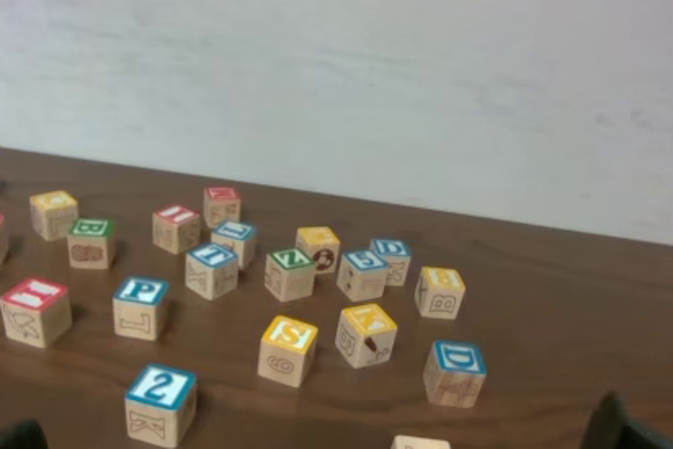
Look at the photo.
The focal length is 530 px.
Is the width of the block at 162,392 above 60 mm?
no
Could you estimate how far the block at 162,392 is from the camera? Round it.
28 cm
